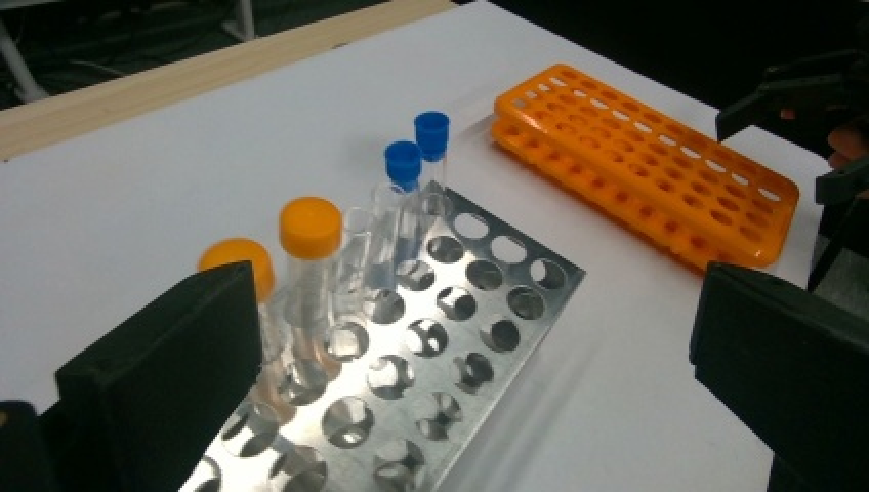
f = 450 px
Need to know how long the orange tube rack is before moving on. I need it in cm.
=> roughly 24.0 cm
How wide must the gripper open to fit around the orange cap at (308, 214)? I need it in cm.
=> roughly 1.9 cm
Could you check which is nearer to the camera, the orange tube rack or the orange cap at (308, 214)?
=> the orange cap
